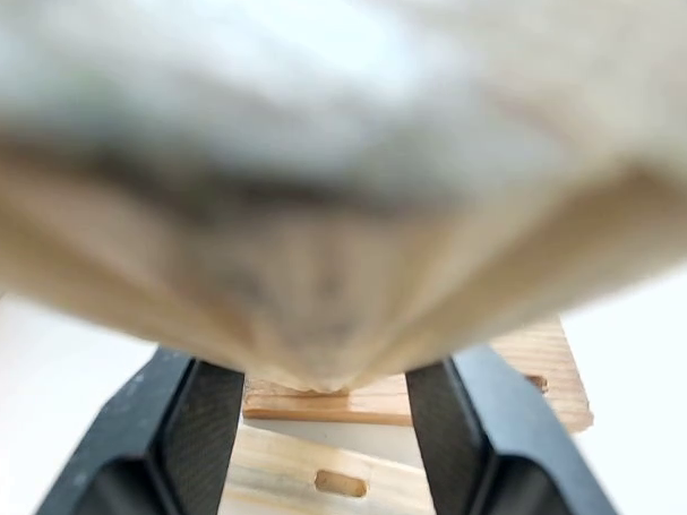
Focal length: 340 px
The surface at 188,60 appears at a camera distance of 0.074 metres.
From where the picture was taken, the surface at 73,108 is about 0.069 metres away.
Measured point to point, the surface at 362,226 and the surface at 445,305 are 0.021 metres apart.
